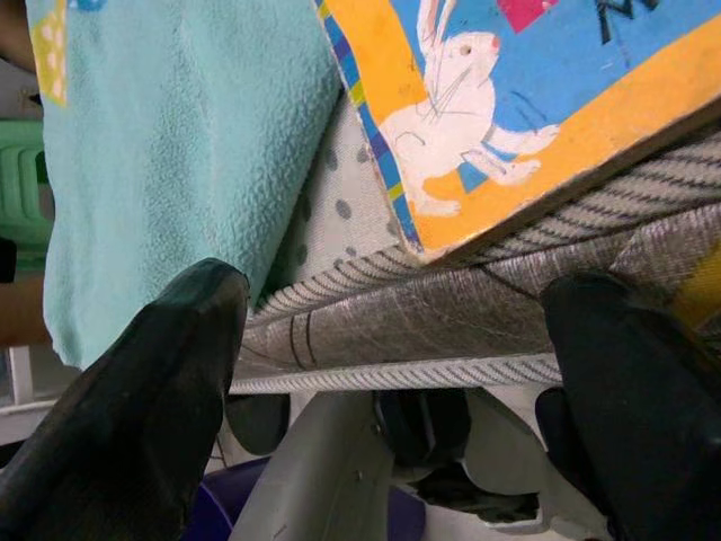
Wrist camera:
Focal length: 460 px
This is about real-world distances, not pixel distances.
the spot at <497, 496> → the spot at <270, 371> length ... 282mm
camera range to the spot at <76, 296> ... 353mm
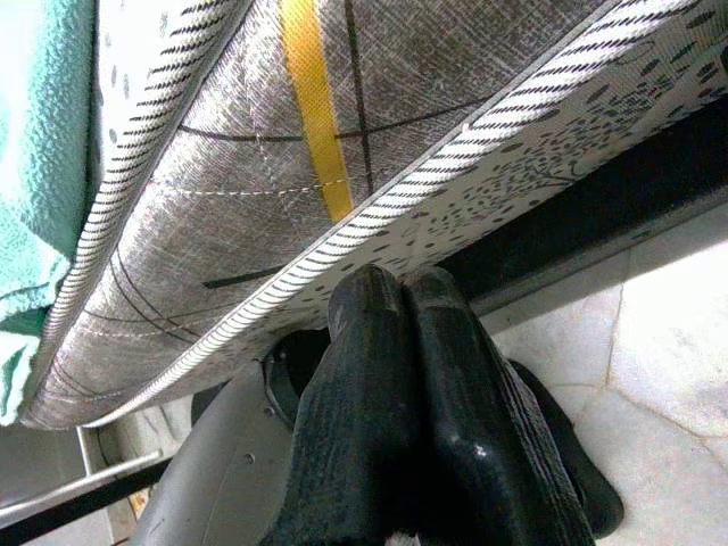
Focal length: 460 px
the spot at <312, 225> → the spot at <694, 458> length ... 512mm
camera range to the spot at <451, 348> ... 65mm
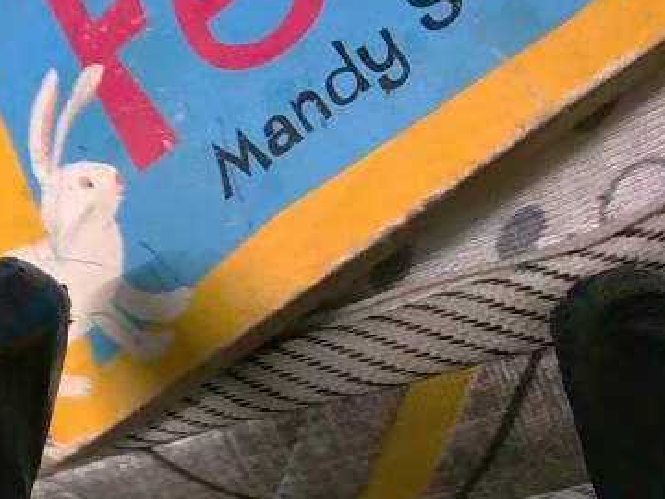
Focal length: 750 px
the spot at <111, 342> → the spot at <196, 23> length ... 49mm
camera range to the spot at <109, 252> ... 111mm
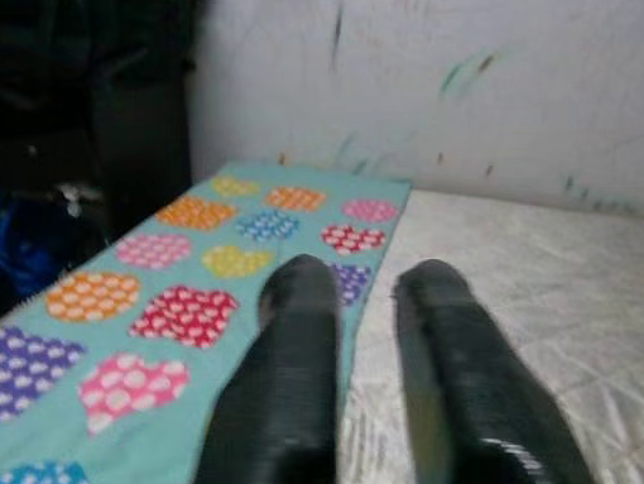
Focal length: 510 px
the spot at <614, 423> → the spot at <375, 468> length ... 295mm
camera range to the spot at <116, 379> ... 610mm
